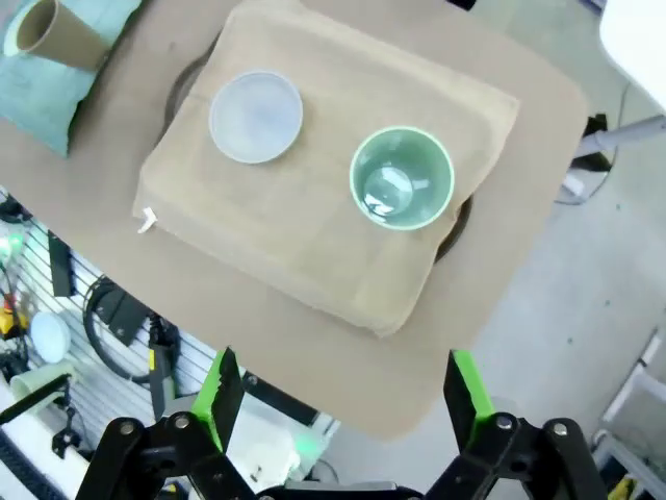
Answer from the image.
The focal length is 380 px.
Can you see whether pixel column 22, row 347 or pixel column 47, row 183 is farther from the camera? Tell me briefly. Pixel column 22, row 347 is farther.
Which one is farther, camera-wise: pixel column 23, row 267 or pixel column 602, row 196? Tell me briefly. It's pixel column 602, row 196.
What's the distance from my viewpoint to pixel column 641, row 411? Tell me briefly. I'd estimate 1311 mm.
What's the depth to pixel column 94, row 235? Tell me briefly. Estimated at 505 mm.
